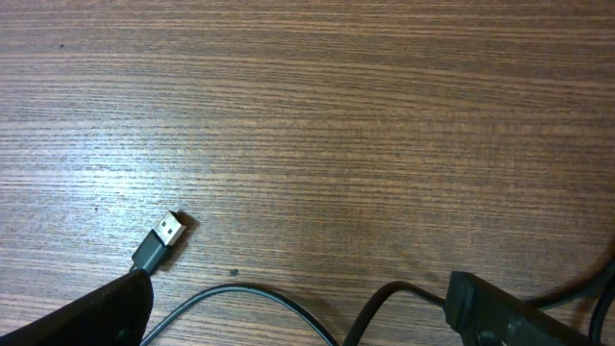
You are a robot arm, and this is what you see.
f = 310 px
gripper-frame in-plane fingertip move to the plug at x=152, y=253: Left: 7.2 centimeters, down: 2.5 centimeters.
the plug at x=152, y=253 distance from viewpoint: 14.7 centimeters.
